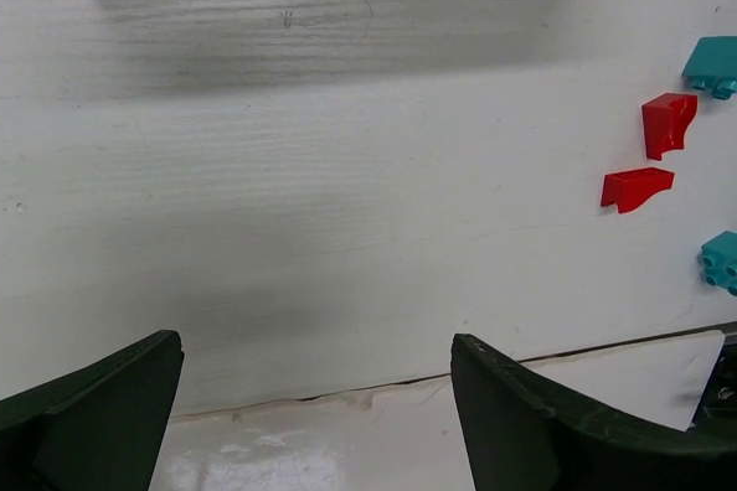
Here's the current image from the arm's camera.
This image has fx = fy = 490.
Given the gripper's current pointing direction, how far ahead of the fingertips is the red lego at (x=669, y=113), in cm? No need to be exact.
15
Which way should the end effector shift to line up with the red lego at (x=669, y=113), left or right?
right
